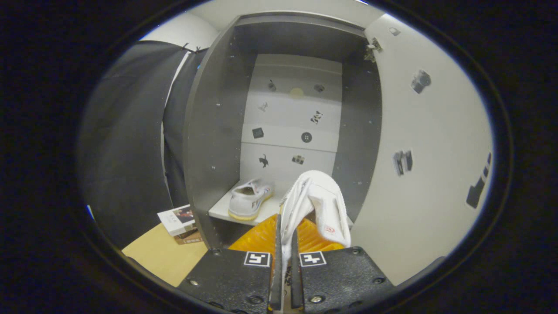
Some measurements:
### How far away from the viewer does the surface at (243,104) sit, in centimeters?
around 44.7 centimeters

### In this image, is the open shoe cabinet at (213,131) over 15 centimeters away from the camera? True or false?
true

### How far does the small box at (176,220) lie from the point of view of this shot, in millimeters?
around 421 millimeters

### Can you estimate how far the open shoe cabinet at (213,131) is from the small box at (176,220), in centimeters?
around 47.5 centimeters

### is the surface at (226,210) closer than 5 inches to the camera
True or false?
false

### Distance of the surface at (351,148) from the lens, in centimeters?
around 38.1 centimeters

